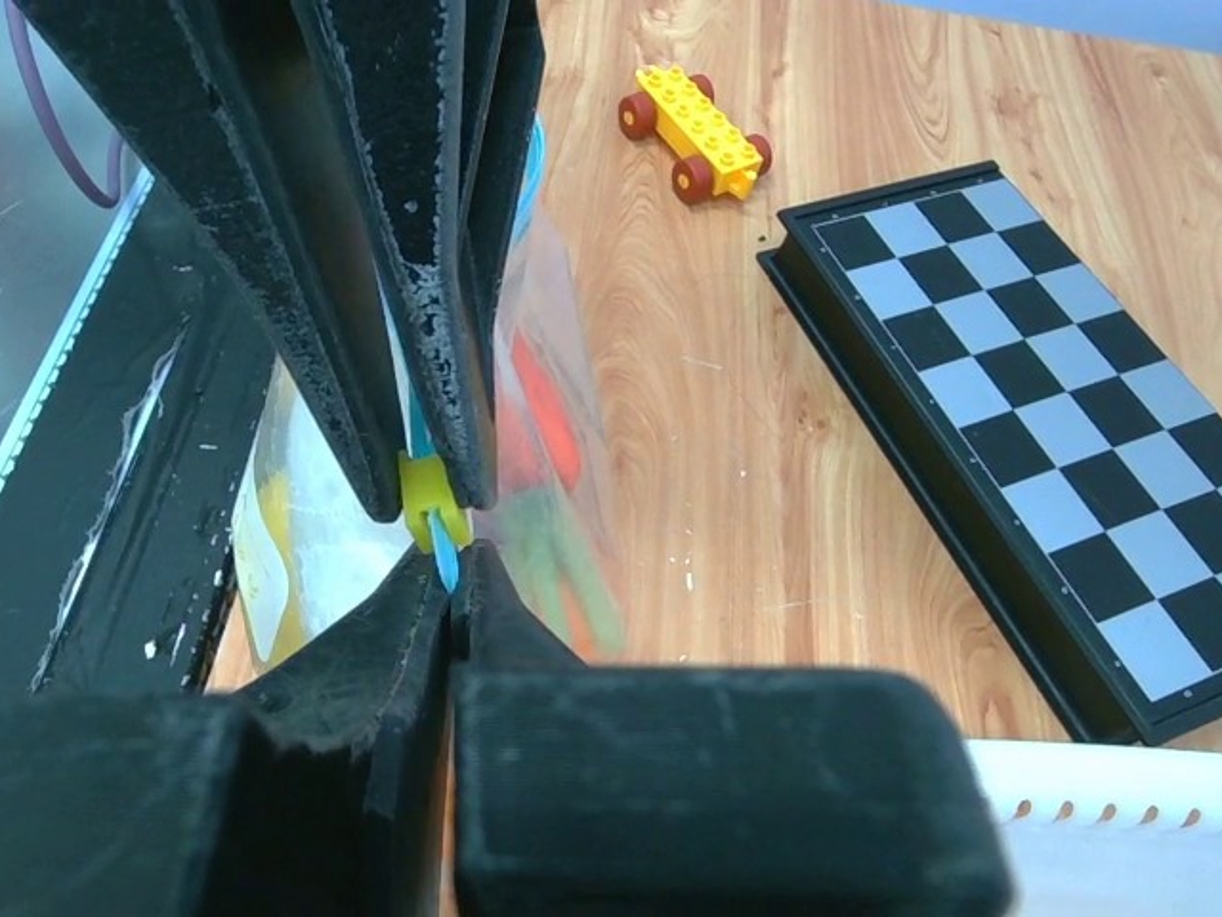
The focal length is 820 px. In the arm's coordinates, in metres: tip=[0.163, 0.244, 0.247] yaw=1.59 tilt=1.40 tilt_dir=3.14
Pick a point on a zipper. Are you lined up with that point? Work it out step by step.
Zipper: at (449, 558)
Where the gripper would land if lowered straight down: (457, 553)
Gap right in the picture ≈ -0.002 m
Gap up in the picture ≈ -0.011 m
Picture right, in the arm's axes = (cos(yaw), sin(yaw)) = (cos(1.59), sin(1.59)) = (-0.019, 1.000)
Picture up, in the arm's axes = (-sin(yaw), cos(yaw)) = (-1.000, -0.019)
Move = gap right * picture right + gap up * picture up = -0.002 * (-0.019, 1.000) + (-0.011) * (-1.000, -0.019) = (0.011, -0.002) m
Target = tip + move = (0.163, 0.244) + (0.011, -0.002) = (0.174, 0.242) m
Distance to move = sqrt(0.011^2 + (-0.002)^2) = 0.011 m
Lined up (within 0.02 m)? 0.011 < 0.02, so yes
